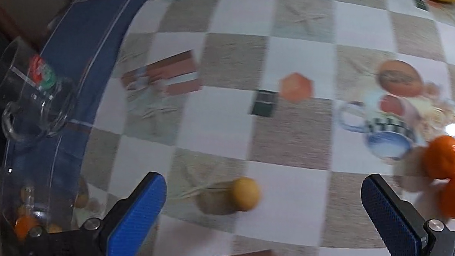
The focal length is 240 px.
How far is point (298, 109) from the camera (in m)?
0.200
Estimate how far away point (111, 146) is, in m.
0.204
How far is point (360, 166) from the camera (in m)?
0.174
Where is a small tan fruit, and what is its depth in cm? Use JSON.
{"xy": [244, 194], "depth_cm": 15.7}
